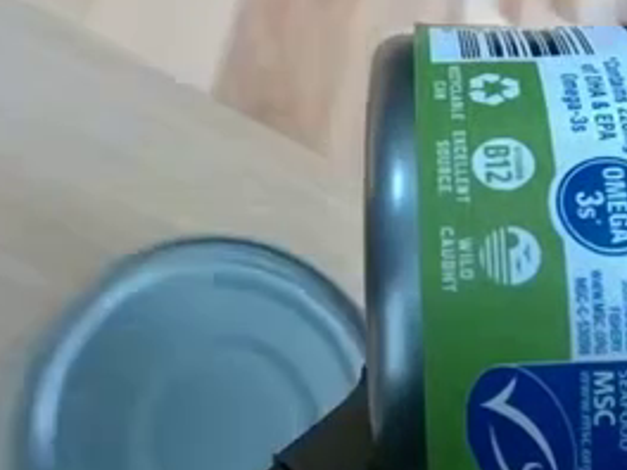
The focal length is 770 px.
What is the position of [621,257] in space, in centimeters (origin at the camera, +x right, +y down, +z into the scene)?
(2.7, 0.2, 6.5)

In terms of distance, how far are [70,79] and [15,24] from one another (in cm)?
1.7

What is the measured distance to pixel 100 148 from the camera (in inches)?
8.05

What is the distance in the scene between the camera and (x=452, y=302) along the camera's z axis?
6.7 centimetres

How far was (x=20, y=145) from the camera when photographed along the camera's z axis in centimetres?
19.4

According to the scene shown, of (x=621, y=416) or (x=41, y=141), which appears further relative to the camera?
(x=41, y=141)

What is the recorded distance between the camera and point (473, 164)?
0.236 ft

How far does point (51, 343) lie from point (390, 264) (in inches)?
5.04

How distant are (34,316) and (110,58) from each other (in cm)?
7.1

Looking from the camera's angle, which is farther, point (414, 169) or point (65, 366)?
point (65, 366)

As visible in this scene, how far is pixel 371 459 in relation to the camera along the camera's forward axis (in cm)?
7.4

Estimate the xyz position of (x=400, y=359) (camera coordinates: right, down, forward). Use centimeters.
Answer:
(0.8, 1.1, 6.7)

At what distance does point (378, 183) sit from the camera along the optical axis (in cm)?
7.5

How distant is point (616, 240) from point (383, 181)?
2.3cm

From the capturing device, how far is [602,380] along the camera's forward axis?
6.3 centimetres

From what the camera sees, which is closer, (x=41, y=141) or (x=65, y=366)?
(x=65, y=366)

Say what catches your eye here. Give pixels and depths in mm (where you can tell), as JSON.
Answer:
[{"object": "label wall", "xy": [566, 428], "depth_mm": 63}, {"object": "green-labelled tin", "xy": [549, 312], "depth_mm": 65}, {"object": "single silver-topped tin", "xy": [167, 402]}]

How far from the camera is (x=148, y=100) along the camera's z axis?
215 mm
